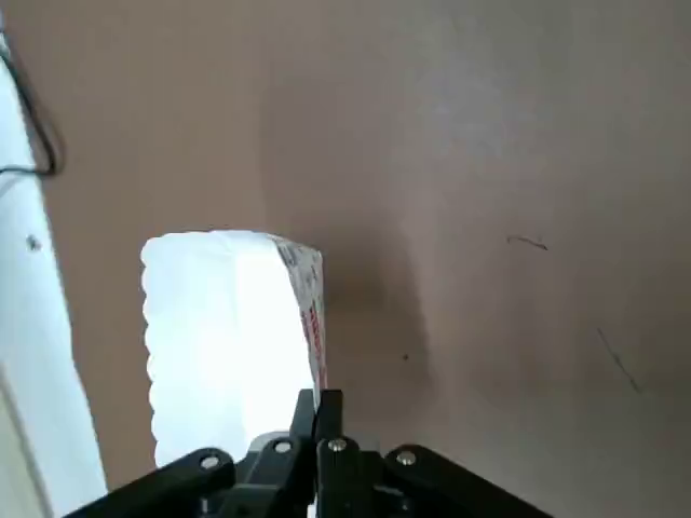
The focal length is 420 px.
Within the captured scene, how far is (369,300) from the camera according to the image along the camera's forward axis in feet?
0.84

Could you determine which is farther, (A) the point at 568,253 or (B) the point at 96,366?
(B) the point at 96,366

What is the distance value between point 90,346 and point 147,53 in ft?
0.81

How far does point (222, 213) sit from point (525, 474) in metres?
0.25

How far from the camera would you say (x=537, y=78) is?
20.4cm

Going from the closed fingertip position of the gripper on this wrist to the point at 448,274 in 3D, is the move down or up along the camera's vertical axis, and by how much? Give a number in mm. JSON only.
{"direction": "up", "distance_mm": 47}

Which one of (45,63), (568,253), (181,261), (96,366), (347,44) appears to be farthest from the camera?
(96,366)

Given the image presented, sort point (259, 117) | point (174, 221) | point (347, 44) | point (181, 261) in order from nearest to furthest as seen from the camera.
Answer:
point (181, 261)
point (347, 44)
point (259, 117)
point (174, 221)

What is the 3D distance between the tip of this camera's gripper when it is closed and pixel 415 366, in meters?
0.11

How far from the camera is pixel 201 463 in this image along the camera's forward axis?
0.332 feet

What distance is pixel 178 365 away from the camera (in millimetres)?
187

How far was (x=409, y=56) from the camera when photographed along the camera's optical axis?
22.4 centimetres

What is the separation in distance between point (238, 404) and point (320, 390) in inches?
2.16

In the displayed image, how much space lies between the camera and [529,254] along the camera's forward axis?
21.8cm

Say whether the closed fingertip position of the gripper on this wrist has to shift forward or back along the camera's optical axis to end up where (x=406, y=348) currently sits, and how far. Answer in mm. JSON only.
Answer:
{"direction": "forward", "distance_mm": 97}

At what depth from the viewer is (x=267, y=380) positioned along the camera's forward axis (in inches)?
6.80

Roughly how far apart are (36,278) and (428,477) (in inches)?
16.18

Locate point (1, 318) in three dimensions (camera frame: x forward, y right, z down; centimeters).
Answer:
(40.5, -33.7, 5.7)

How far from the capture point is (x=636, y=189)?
196 mm

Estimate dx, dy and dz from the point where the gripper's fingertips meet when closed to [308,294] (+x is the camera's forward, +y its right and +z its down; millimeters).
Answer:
(11, -7, -41)

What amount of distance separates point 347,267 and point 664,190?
0.17 metres

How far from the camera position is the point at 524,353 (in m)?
0.23

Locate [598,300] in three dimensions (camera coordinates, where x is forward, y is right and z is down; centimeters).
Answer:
(21.0, 12.7, 2.0)

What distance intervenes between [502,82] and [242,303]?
16.7cm

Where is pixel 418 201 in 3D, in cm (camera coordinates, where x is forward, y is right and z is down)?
(23.5, 4.0, -3.4)

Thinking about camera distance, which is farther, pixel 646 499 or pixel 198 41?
pixel 198 41

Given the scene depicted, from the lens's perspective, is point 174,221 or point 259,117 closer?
point 259,117
